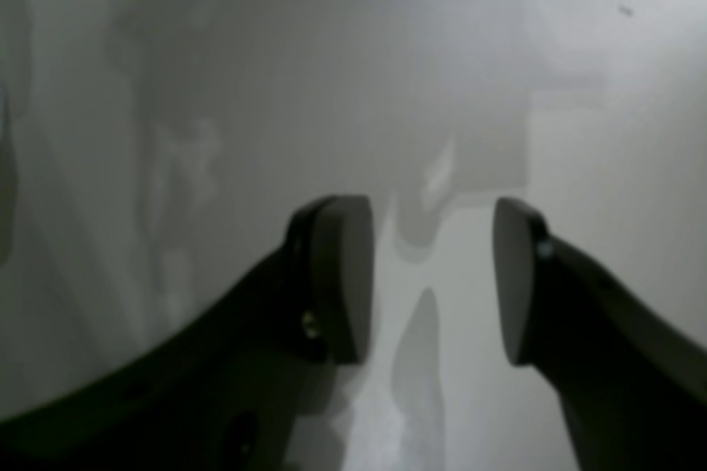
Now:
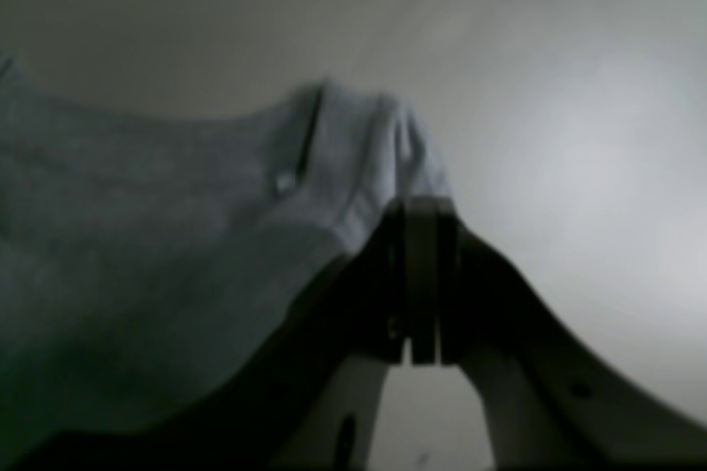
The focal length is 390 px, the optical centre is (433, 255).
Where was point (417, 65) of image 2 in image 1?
out of view
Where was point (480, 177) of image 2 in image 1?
out of view
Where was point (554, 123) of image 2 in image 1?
out of view
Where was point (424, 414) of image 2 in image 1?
out of view
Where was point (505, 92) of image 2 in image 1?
out of view
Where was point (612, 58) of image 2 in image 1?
out of view
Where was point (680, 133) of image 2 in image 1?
out of view
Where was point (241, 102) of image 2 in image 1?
out of view
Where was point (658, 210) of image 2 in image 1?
out of view
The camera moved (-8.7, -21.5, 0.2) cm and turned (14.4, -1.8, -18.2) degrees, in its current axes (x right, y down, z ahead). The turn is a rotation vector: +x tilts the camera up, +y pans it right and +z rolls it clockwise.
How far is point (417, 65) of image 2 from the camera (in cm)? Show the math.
In image 1: out of view, so can't triangulate
Depth ≈ 16.7 cm
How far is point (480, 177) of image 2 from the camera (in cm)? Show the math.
In image 1: out of view, so can't triangulate
Depth ≈ 16.5 cm
